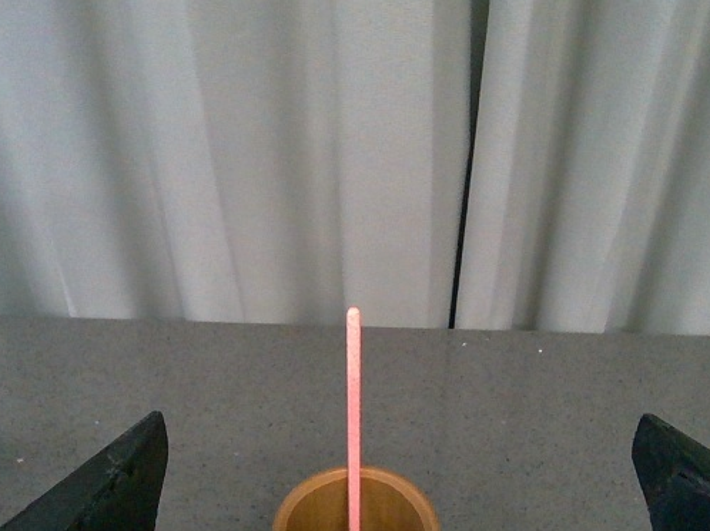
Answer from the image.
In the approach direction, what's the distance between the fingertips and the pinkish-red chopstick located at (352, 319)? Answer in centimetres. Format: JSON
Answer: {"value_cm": 16.8}
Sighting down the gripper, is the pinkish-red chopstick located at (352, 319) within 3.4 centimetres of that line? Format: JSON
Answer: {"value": false}
